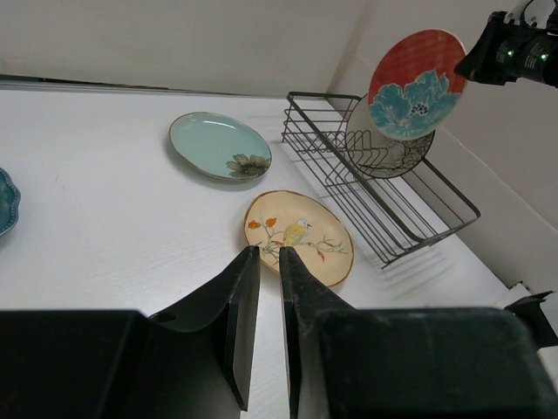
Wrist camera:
Tell me the distance from the viewpoint to the surface at <119, 285>. [centimetres] Return JSON.
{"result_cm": 41}
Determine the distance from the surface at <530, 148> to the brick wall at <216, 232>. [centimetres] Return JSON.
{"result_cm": null}
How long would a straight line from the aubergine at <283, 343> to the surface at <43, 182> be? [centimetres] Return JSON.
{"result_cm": null}
Do you have the tan floral plate in sight? Return JSON.
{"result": true}
what depth is the cream plate at <384, 153> at
[centimetres] Return JSON.
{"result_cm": 76}
